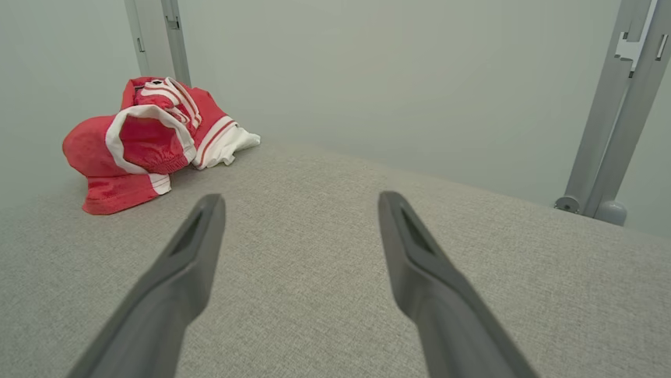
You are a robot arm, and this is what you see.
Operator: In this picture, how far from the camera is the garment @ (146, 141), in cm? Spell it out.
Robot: thirty-nine centimetres
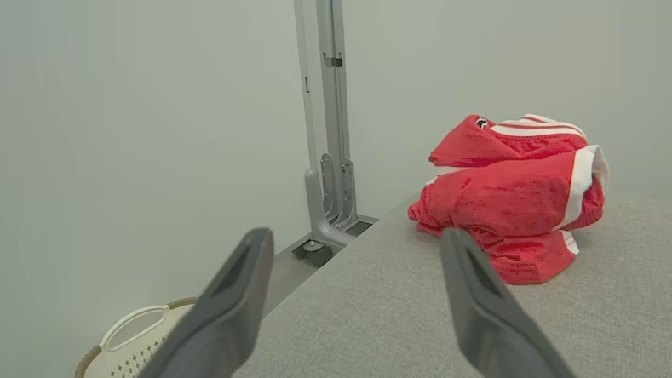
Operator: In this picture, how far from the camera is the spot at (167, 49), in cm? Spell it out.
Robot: fifty-nine centimetres
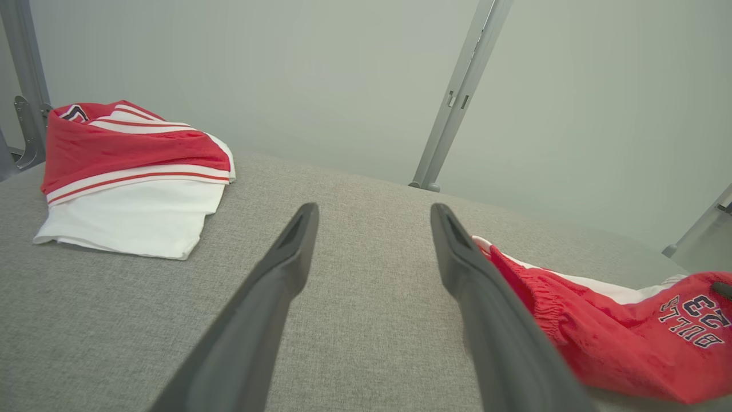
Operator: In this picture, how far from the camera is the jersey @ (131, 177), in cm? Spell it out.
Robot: twenty-five centimetres
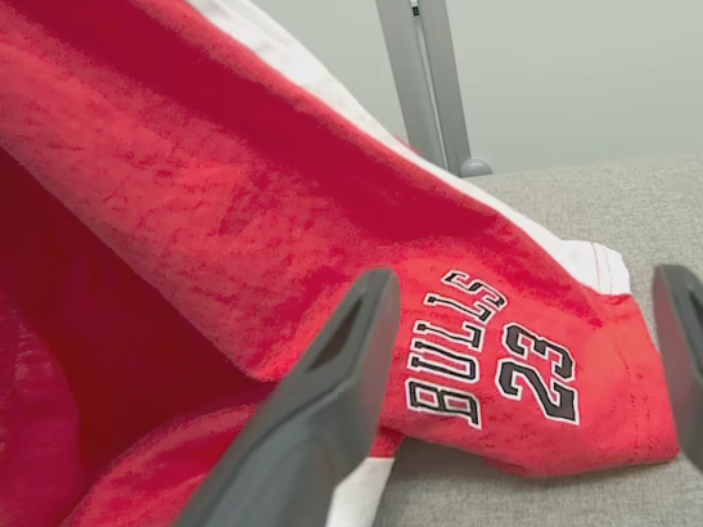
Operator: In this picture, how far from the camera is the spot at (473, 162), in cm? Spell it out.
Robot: sixty-seven centimetres
